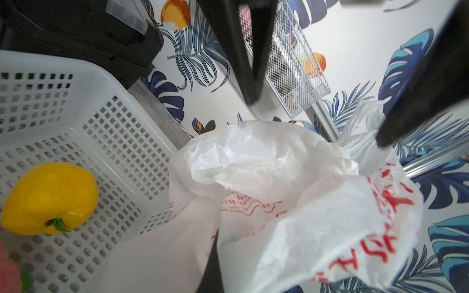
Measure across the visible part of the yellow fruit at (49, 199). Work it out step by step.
Physical span: about 7.6 cm
Edges: (48, 162), (51, 234)
Span in the image = sqrt((51 - 48)^2 + (234 - 162)^2) = 72 px
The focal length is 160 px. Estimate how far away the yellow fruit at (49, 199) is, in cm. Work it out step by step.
Depth = focal length * physical span / span in the image = 160 * 7.6 / 72 = 16.9 cm
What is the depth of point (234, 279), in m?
0.061
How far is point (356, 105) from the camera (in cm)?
51.0
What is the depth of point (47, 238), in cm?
19.0
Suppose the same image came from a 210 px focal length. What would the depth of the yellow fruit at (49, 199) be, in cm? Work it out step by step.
Depth = focal length * physical span / span in the image = 210 * 7.6 / 72 = 22.2 cm
